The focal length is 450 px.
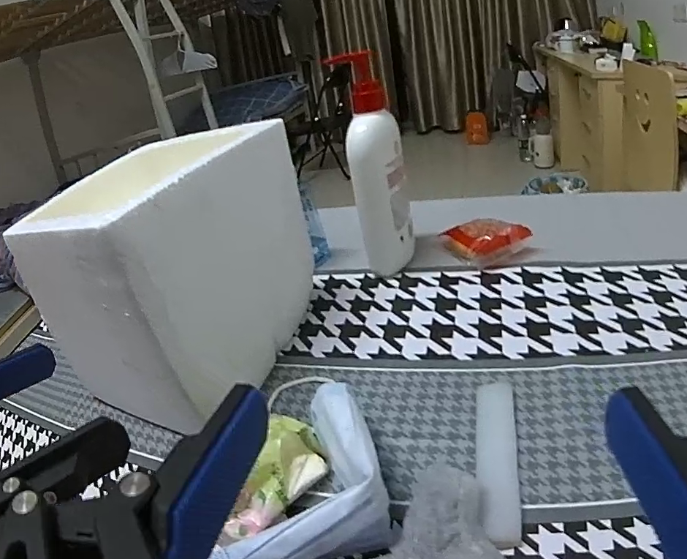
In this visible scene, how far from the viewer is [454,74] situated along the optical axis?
3.306 metres

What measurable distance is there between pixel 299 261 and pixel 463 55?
3519 mm

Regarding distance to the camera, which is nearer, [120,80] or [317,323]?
[317,323]

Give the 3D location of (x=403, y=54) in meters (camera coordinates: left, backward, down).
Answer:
(-0.437, -3.385, -1.869)

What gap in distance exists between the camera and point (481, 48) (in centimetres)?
317.4

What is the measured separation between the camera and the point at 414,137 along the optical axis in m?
3.568

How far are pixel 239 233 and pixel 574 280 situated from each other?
10.36 inches

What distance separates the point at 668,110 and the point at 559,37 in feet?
6.740

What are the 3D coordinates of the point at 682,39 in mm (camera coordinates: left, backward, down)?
(-1512, -1409, -1134)

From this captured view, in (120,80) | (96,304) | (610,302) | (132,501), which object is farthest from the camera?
(120,80)

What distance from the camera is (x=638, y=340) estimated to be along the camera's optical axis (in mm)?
259

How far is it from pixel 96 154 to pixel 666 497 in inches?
112.98

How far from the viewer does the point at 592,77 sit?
138.7 centimetres

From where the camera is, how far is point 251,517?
8.35 inches

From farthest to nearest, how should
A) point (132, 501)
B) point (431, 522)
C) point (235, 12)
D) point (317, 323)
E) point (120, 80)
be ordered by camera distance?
point (235, 12) → point (120, 80) → point (317, 323) → point (431, 522) → point (132, 501)

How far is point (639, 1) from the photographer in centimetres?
180.1

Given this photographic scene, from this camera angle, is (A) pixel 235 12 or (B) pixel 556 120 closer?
(B) pixel 556 120

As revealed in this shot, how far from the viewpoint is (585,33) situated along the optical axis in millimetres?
2270

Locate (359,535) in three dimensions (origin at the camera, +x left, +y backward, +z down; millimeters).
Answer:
(-2, -177, 114)

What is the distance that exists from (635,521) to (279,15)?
11.734 feet

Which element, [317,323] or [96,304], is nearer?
[96,304]

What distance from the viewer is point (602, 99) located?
4.593ft

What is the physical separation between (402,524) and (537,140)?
2.714 metres
